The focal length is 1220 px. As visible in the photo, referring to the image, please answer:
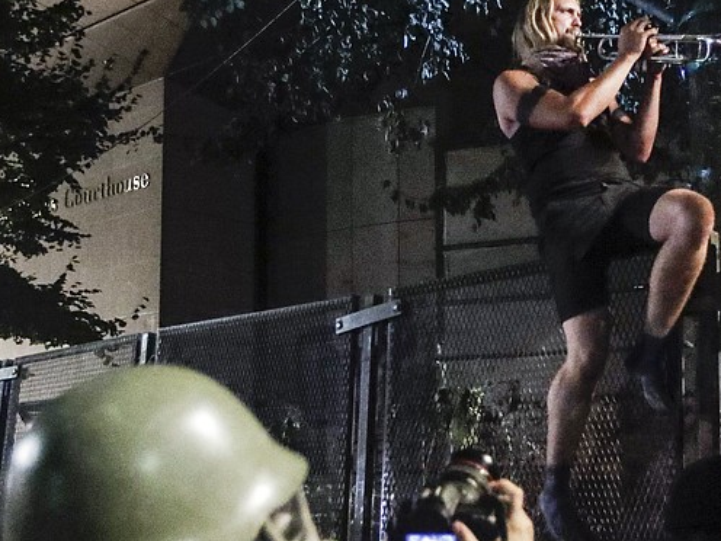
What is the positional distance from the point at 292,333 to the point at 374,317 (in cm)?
117

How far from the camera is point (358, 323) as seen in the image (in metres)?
5.65

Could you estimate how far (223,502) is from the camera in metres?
1.75

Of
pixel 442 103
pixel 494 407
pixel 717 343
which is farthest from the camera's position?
pixel 442 103

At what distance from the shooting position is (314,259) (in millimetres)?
21901

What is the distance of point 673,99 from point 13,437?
734 centimetres

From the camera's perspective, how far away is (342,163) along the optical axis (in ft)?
70.4

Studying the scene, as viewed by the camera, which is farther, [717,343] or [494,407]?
[494,407]

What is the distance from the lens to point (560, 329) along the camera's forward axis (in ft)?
16.6

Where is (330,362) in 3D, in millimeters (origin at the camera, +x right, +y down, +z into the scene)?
(-150, 478, 6313)

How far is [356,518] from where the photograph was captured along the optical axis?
211 inches

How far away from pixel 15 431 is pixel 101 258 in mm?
13458

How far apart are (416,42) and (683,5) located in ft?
19.3

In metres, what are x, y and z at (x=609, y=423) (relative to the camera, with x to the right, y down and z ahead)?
(0.97, 0.59, 4.65)

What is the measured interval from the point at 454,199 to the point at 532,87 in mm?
8527

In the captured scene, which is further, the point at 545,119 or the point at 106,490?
the point at 545,119

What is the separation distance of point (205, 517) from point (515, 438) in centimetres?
341

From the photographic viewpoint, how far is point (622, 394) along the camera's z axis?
4624 millimetres

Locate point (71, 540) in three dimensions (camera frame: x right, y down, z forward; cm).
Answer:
(-39, 37, 170)

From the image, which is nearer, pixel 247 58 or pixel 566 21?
pixel 566 21

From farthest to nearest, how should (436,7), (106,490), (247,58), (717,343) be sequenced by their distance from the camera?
1. (247,58)
2. (436,7)
3. (717,343)
4. (106,490)

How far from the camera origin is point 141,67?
21.6 metres

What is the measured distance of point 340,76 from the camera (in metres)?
12.1
